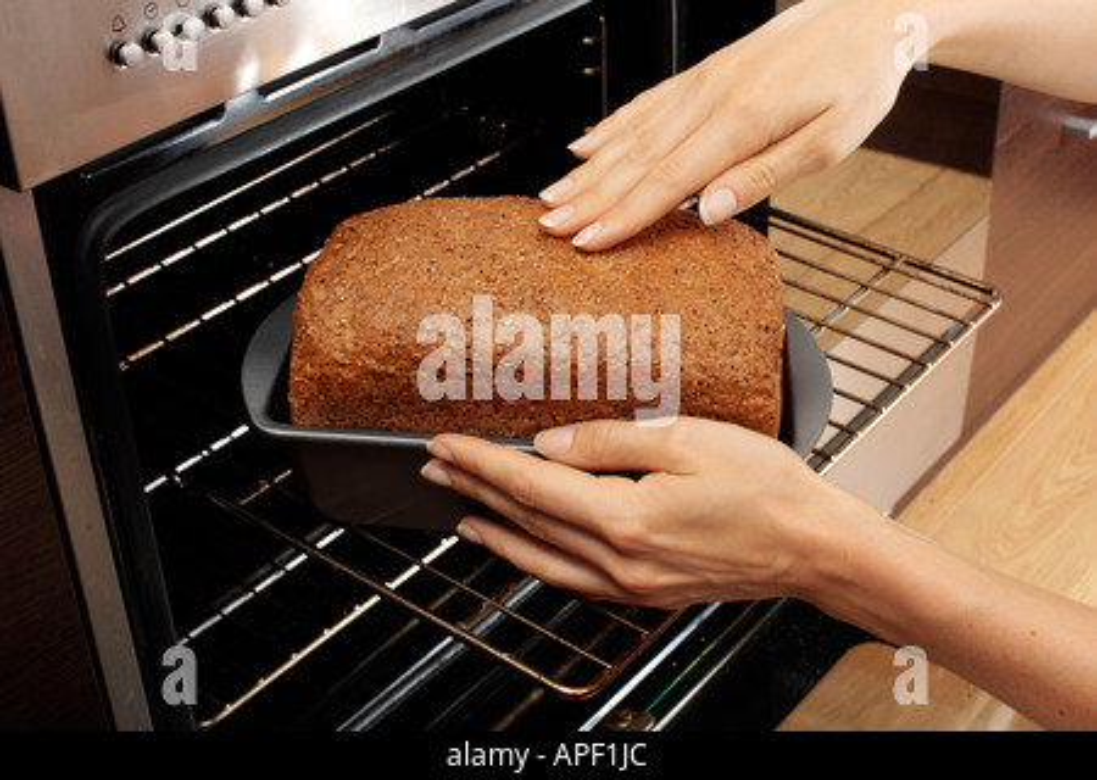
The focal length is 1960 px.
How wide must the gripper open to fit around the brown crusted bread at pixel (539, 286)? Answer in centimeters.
I'd say 10.2 centimeters.

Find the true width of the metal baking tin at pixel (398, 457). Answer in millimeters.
About 117 millimeters, judging by the image.

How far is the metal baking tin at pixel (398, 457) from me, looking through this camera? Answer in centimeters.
About 81.5 centimeters.

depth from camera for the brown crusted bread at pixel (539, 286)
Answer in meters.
About 0.829 meters from the camera.

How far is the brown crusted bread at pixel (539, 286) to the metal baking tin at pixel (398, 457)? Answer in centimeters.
Around 9.4 centimeters.

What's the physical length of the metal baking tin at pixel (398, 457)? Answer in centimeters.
around 24.2 centimeters

